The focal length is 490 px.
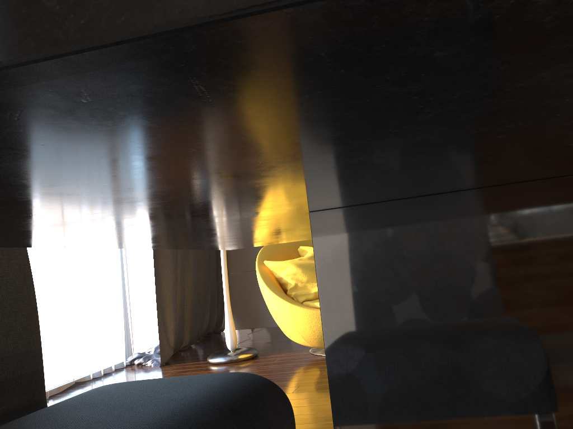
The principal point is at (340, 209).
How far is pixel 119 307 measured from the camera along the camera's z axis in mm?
4175

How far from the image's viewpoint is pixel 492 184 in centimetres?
54

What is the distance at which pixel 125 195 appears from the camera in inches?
13.9

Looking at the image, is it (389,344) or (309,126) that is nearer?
(309,126)

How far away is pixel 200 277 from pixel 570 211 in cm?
513

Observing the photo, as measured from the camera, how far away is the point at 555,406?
1.73 feet

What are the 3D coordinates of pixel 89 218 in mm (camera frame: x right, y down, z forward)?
(-222, 8, 437)

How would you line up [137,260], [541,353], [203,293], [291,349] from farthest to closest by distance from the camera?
[203,293] → [137,260] → [291,349] → [541,353]

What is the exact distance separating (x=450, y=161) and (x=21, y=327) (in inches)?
34.2

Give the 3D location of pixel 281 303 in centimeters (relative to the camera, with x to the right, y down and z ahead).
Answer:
(-41, 65, 340)

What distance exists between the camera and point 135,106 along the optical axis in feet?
0.60

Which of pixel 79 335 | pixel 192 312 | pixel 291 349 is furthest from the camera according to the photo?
pixel 192 312

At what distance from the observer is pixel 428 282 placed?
56cm

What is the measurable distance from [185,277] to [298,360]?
1928mm

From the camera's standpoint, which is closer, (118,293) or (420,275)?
(420,275)

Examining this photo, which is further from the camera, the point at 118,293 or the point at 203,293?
the point at 203,293

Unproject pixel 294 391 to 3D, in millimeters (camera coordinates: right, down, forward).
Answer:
(-254, 988, 2671)

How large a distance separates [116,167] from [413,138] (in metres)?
0.17

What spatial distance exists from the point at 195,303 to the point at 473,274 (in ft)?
15.9

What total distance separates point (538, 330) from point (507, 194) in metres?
0.15

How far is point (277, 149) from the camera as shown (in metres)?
0.27

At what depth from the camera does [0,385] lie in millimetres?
823

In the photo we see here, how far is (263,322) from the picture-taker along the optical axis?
19.5ft
